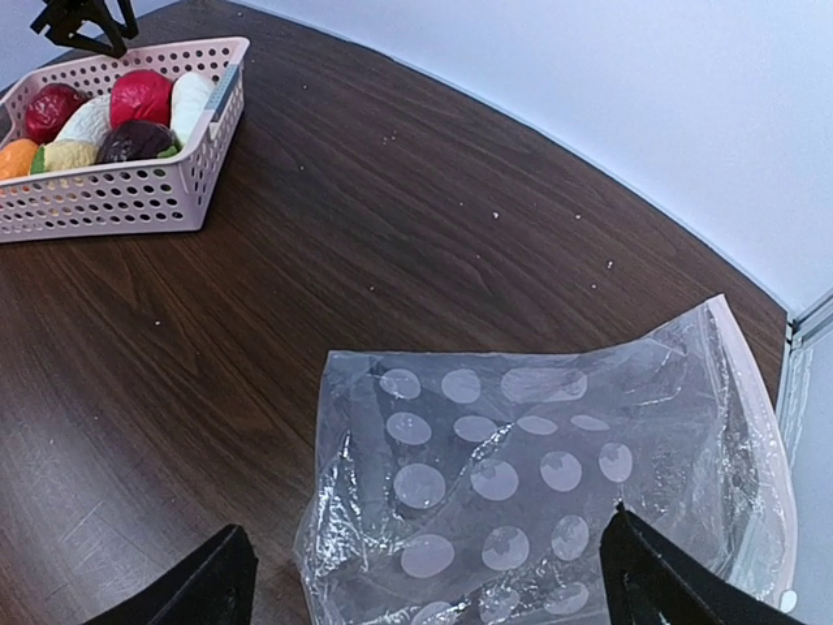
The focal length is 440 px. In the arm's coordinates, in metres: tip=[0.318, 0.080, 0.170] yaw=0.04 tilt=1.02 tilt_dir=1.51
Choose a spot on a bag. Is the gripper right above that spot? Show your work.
Bag: pixel (521, 482)
Going straight down, the gripper lands at: (389, 561)
Gap right in the picture: about 0.071 m
Gap up in the picture: about 0.041 m
Picture right, in the arm's axes = (cos(yaw), sin(yaw)) = (cos(0.04), sin(0.04)) = (0.999, 0.040)
Picture up, in the arm's axes = (-sin(yaw), cos(yaw)) = (-0.040, 0.999)
Move = gap right * picture right + gap up * picture up = 0.071 * (0.999, 0.040) + 0.041 * (-0.040, 0.999) = (0.069, 0.044) m
Goal = tip + move = (0.318, 0.080) + (0.069, 0.044) = (0.387, 0.124) m
Distance to move = sqrt(0.069^2 + 0.044^2) = 0.082 m
Lined up (within 0.02 m)? 0.082 >= 0.02, so no
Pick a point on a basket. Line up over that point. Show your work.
Basket: pixel (117, 195)
Going straight down, the gripper lands at: (389, 561)
Gap right in the picture: about -0.221 m
Gap up in the picture: about 0.223 m
Picture right, in the arm's axes = (cos(yaw), sin(yaw)) = (cos(0.04), sin(0.04)) = (0.999, 0.040)
Picture up, in the arm's axes = (-sin(yaw), cos(yaw)) = (-0.040, 0.999)
Move = gap right * picture right + gap up * picture up = -0.221 * (0.999, 0.040) + 0.223 * (-0.040, 0.999) = (-0.230, 0.214) m
Goal = tip + move = (0.318, 0.080) + (-0.230, 0.214) = (0.088, 0.294) m
Distance to move = sqrt((-0.230)^2 + 0.214^2) = 0.314 m
Lined up already (within 0.02 m)? 0.314 >= 0.02, so no
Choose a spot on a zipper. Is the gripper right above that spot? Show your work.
Zipper: pixel (768, 443)
Going straight down, the gripper lands at: (389, 561)
Gap right in the picture: about 0.258 m
Gap up in the picture: about 0.045 m
Picture right, in the arm's axes = (cos(yaw), sin(yaw)) = (cos(0.04), sin(0.04)) = (0.999, 0.040)
Picture up, in the arm's axes = (-sin(yaw), cos(yaw)) = (-0.040, 0.999)
Move = gap right * picture right + gap up * picture up = 0.258 * (0.999, 0.040) + 0.045 * (-0.040, 0.999) = (0.256, 0.055) m
Goal = tip + move = (0.318, 0.080) + (0.256, 0.055) = (0.574, 0.135) m
Distance to move = sqrt(0.256^2 + 0.055^2) = 0.262 m
Lined up (within 0.02 m)? 0.262 >= 0.02, so no
